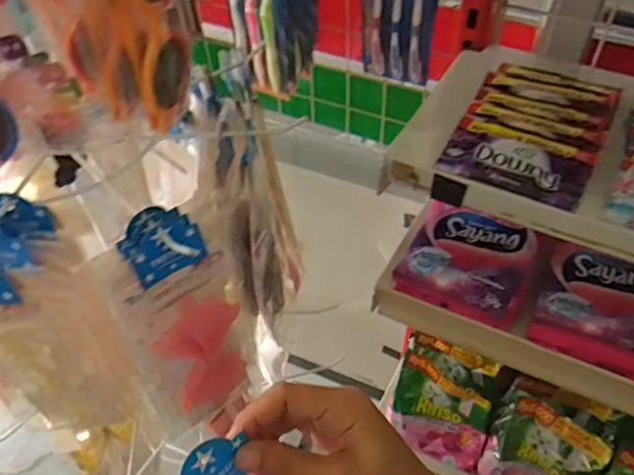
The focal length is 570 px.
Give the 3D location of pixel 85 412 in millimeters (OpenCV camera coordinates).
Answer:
(-203, 155, 499)

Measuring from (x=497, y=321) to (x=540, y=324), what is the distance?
0.040 metres

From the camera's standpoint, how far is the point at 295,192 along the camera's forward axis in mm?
1148

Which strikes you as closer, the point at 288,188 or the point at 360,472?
the point at 360,472

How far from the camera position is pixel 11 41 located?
332 mm

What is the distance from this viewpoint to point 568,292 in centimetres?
54.6

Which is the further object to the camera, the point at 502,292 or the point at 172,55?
the point at 502,292

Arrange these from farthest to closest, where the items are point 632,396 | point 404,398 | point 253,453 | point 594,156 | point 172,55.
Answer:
point 404,398 > point 632,396 > point 594,156 > point 172,55 > point 253,453

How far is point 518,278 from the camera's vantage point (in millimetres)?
552

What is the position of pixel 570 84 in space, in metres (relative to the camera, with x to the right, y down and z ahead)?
(0.237, -0.141, 0.539)

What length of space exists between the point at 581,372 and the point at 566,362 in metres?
0.017

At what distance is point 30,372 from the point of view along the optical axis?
1.449ft

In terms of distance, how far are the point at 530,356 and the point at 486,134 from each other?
21.4 centimetres

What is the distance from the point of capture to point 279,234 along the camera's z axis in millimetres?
662

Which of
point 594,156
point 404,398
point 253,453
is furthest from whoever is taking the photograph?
point 404,398

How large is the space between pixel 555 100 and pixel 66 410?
0.506 meters

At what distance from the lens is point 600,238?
421 millimetres

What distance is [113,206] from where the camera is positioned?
622 mm

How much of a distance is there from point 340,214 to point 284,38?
1.680ft

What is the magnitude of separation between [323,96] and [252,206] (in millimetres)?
431

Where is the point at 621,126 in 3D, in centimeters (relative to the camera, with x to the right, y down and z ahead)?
(26.7, -9.5, 50.1)

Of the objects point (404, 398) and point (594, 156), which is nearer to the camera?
point (594, 156)

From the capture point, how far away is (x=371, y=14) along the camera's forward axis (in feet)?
2.233
